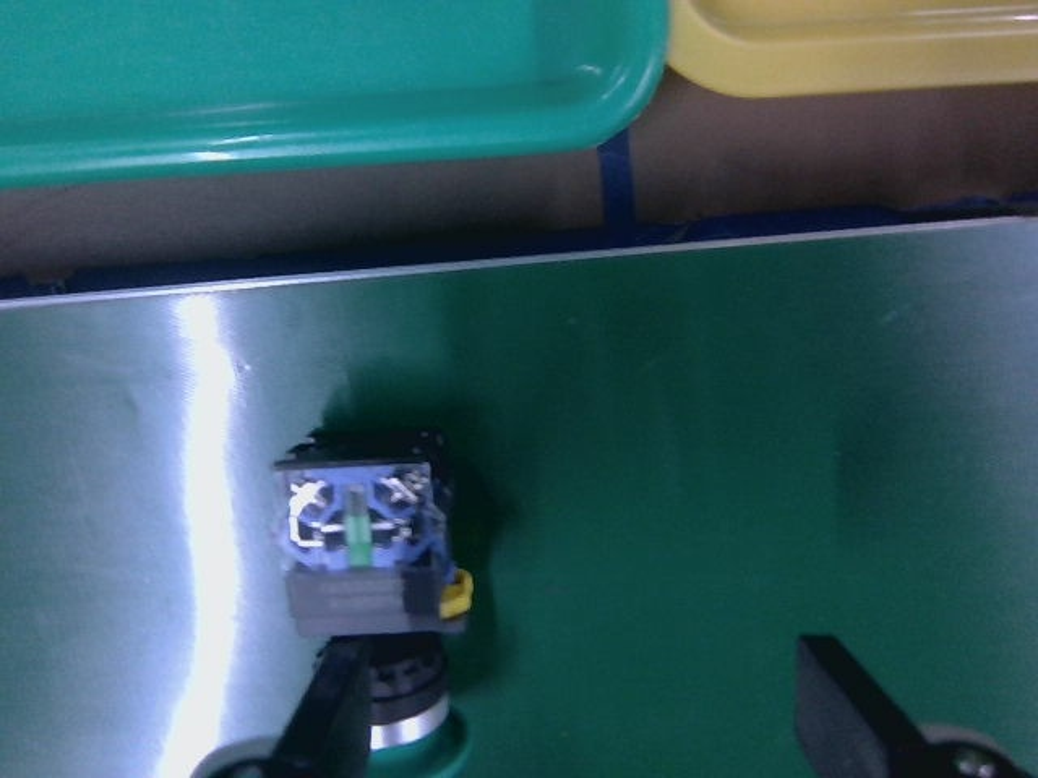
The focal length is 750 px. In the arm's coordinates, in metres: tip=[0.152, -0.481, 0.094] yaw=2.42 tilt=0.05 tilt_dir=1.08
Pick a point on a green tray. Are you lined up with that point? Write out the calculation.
Green tray: at (117, 89)
Spot straight below the gripper: (567, 594)
Offset right in the picture ≈ -0.129 m
Offset up in the picture ≈ 0.138 m
Picture right, in the arm's axes = (cos(yaw), sin(yaw)) = (cos(2.42), sin(2.42)) = (-0.751, 0.661)
Picture up, in the arm's axes = (-sin(yaw), cos(yaw)) = (-0.661, -0.751)
Move = offset right × picture right + offset up × picture up = -0.129 × (-0.751, 0.661) + 0.138 × (-0.661, -0.751) = (0.006, -0.189) m
Goal = tip + move = (0.152, -0.481) + (0.006, -0.189) = (0.158, -0.670) m
Length of the move = √(0.006² + (-0.189)²) = 0.189 m
Lined up (within 0.02 m)? 0.189 ≥ 0.02, so no
